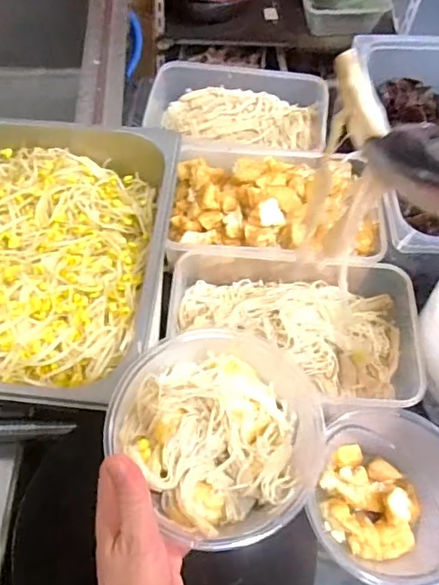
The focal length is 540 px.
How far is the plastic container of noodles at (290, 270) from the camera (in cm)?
55.1
